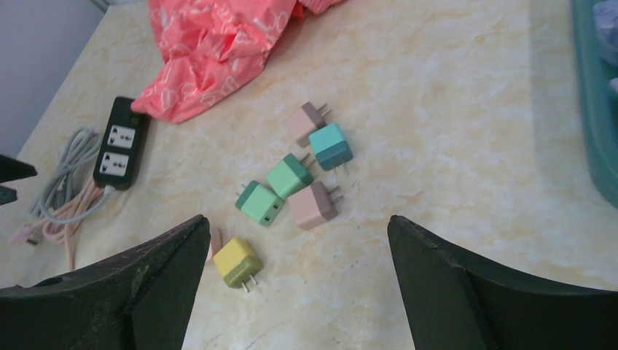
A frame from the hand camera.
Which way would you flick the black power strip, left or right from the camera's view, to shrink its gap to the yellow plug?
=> right
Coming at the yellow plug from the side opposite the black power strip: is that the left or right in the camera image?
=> right
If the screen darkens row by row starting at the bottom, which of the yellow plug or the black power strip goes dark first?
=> the yellow plug
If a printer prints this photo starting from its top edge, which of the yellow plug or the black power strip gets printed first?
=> the black power strip
